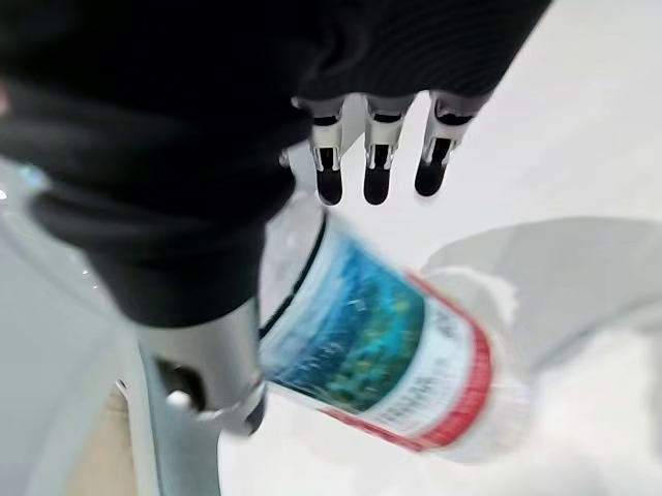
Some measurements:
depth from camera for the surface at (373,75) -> I'd say 0.067 m.
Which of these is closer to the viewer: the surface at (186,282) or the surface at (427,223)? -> Looks like the surface at (186,282).
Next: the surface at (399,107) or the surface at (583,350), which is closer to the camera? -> Looks like the surface at (399,107).
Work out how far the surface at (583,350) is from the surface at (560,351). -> My estimate is 0.010 m.
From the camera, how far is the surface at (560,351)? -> Roughly 0.168 m from the viewpoint.
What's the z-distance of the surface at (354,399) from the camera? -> Close to 0.099 m.
